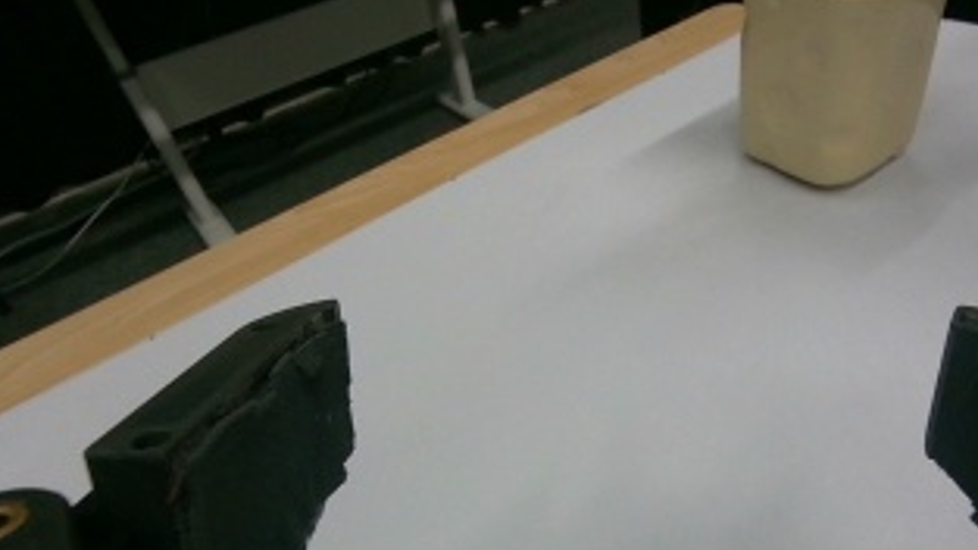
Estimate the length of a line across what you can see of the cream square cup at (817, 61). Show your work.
True span ≈ 9.9 cm
Edge pixels: (741, 58), (929, 67)
Apparent span = √((929 − 741)² + (67 − 58)²) = 188 px
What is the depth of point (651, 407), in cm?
29.0
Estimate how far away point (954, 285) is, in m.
0.324
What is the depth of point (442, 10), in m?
1.720
